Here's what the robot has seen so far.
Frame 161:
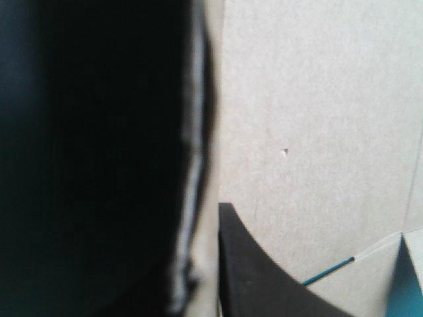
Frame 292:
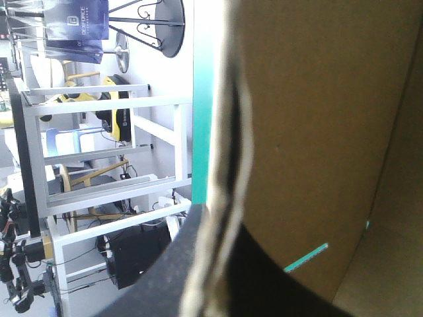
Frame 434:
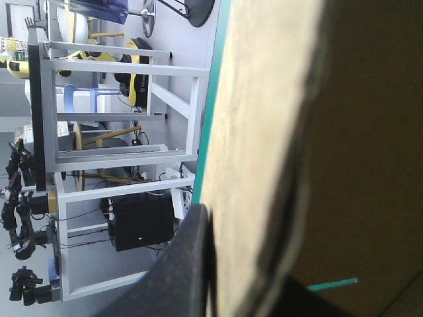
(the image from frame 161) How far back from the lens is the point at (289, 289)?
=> roughly 67 mm
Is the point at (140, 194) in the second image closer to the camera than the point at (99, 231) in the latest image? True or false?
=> true
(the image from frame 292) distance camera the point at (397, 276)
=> roughly 256 mm
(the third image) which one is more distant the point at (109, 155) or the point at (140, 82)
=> the point at (140, 82)
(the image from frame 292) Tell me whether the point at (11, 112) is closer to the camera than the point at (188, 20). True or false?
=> true
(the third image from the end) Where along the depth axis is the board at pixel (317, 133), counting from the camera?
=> roughly 168 mm
